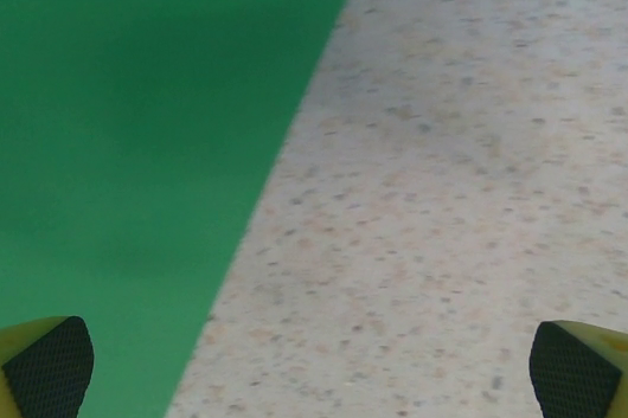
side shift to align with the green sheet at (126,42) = left by 0.061 m
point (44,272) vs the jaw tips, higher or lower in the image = higher
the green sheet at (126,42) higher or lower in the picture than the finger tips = higher
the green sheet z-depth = 0.151 m
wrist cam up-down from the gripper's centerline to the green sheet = up by 0.042 m
